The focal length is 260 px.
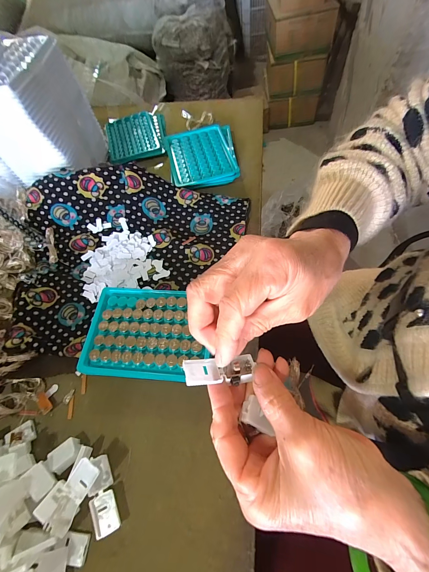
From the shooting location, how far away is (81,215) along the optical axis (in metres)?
0.351

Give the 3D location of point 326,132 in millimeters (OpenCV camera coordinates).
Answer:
(694, -953, 1634)

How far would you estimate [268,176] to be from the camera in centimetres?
145.1

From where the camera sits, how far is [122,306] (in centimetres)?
29.6

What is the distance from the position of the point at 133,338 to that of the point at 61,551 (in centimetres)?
17.3

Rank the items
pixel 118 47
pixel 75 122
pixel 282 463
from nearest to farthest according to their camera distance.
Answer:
pixel 282 463
pixel 75 122
pixel 118 47

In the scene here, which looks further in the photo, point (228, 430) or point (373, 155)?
point (373, 155)

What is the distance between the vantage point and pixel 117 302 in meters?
0.301

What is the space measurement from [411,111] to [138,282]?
0.329 metres

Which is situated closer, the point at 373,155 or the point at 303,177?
the point at 373,155

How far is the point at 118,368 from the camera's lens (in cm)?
26.6

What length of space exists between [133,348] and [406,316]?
255 millimetres

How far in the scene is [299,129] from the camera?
5.413 ft

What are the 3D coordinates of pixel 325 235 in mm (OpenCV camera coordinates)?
(88, -40, 209)

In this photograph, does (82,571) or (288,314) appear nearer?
(288,314)

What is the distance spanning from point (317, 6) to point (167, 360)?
2150 millimetres

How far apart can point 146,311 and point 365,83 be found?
1.397 metres

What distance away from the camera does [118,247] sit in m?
0.349

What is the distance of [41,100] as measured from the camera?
0.314 m

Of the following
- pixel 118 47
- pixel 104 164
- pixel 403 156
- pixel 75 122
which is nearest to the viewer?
pixel 403 156

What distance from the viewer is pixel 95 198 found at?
0.347 meters

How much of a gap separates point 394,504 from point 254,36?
2.771 m

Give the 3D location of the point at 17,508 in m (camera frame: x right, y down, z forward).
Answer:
(-0.159, 0.180, 0.212)
